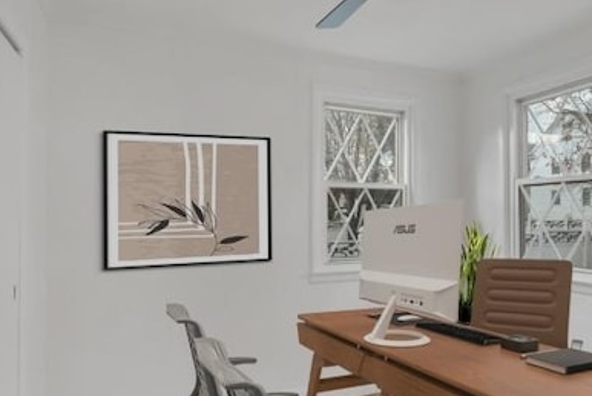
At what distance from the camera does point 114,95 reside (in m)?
3.01

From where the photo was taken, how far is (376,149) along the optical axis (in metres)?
3.92

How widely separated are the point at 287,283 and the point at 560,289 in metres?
1.78

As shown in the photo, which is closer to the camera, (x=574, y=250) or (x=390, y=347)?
(x=390, y=347)

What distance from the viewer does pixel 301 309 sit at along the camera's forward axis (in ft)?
11.3

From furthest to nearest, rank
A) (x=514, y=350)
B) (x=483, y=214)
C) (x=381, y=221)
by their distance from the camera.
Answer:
(x=483, y=214) > (x=381, y=221) > (x=514, y=350)

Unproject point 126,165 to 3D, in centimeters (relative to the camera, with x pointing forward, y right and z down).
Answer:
(301, -104, -20)

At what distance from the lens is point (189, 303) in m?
3.14

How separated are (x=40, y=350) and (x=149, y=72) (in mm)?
1756

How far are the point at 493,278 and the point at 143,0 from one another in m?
2.51

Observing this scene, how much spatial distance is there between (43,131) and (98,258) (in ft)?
2.63

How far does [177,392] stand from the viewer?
10.1 feet

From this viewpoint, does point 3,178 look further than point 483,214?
No

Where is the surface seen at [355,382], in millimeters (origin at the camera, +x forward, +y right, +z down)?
(2537, 323, 999)

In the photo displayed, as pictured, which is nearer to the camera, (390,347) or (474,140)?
(390,347)

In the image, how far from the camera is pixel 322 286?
3.53m

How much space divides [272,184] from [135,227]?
0.95 meters

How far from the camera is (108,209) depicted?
116 inches

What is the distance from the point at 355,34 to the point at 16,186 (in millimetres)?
2207

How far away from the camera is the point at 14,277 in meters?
2.17

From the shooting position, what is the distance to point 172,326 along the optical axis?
3095 mm

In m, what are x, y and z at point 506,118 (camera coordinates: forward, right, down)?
(3.62, 1.65, -0.61)

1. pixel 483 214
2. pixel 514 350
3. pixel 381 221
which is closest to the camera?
pixel 514 350
